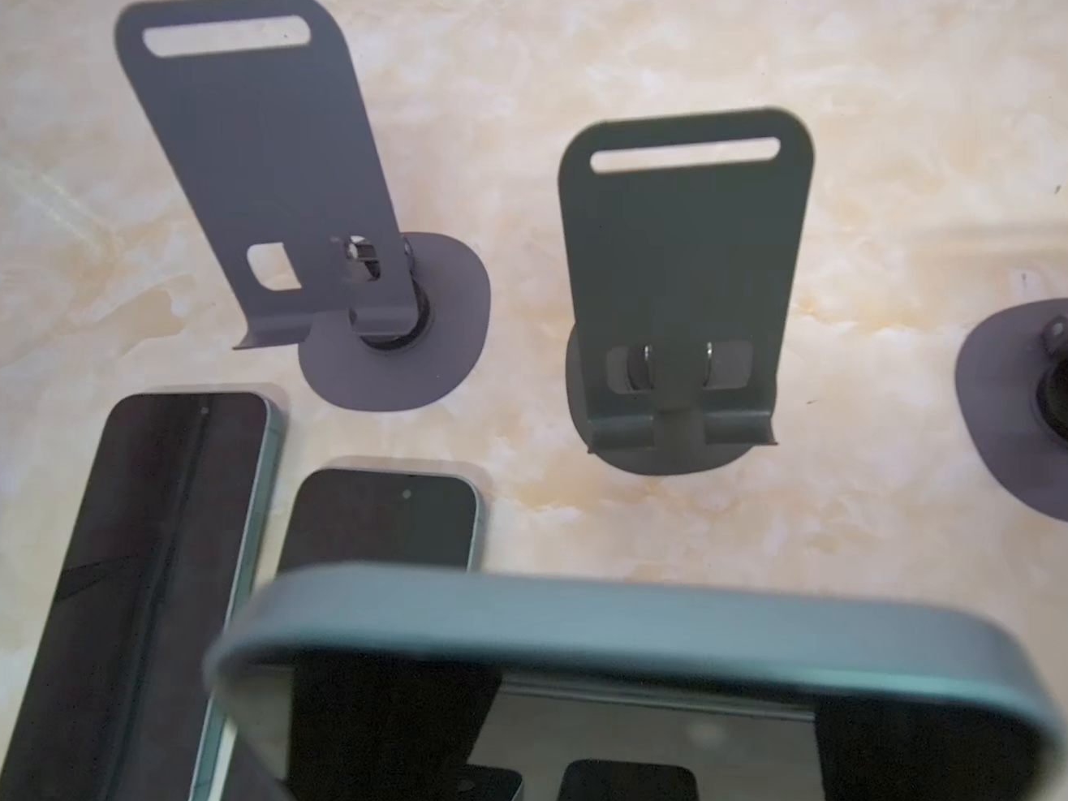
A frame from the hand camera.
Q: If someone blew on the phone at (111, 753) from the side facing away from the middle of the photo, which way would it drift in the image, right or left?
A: Right
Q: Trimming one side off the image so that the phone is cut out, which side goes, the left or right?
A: Left
